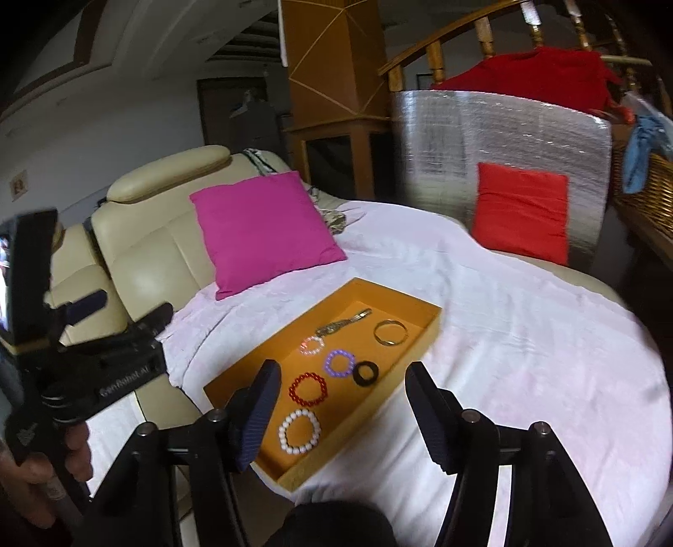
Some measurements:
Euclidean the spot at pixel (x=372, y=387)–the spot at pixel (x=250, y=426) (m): 0.321
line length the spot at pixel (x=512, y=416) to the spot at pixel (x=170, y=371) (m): 0.688
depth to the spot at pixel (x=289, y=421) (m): 0.339
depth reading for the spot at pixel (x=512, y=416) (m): 0.283
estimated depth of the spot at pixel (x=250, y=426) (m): 0.077
